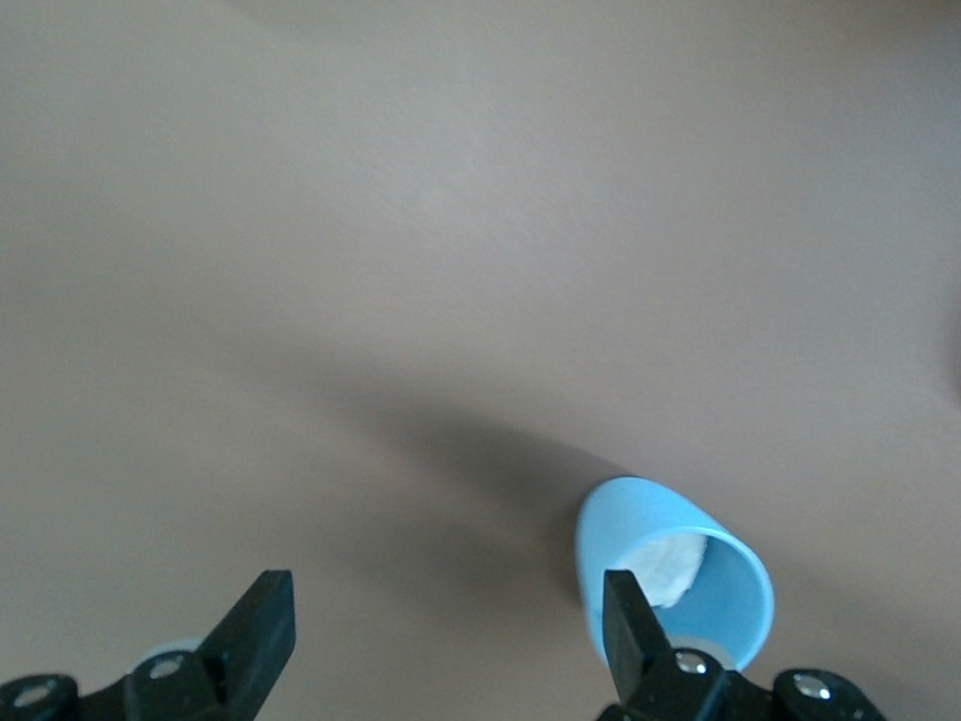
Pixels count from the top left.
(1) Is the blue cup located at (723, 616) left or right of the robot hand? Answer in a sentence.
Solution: In this image, the blue cup located at (723, 616) sits on the gripper's right.
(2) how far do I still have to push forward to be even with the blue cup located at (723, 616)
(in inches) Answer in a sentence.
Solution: The blue cup located at (723, 616) lies ahead of the gripper tips, along the gripper axis, by 4.7in.
